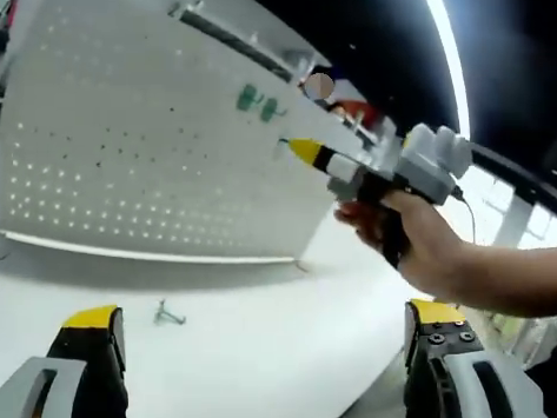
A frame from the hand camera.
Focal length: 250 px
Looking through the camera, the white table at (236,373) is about 27.3 cm away.
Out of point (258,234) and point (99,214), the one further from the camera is point (258,234).
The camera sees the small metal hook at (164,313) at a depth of 30.5 cm.
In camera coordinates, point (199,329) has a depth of 31.7 cm.
